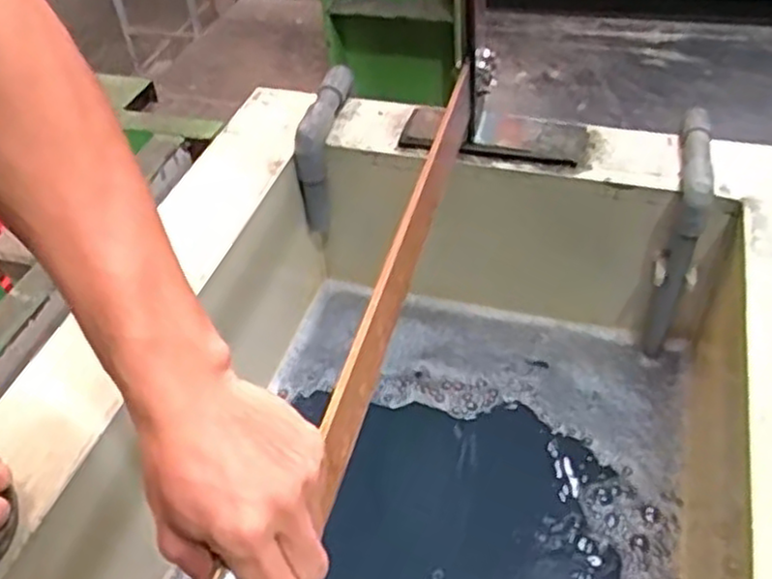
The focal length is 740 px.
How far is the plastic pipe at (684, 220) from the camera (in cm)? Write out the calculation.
Edge pixels: (704, 109), (657, 356)
Real size ≈ 29.2 cm
Size in the image = √((704 − 657)² + (356 − 109)²) = 251 px
Depth = focal length × real size ÷ size in the image = 740 × 29.2 ÷ 251 = 86.1 cm
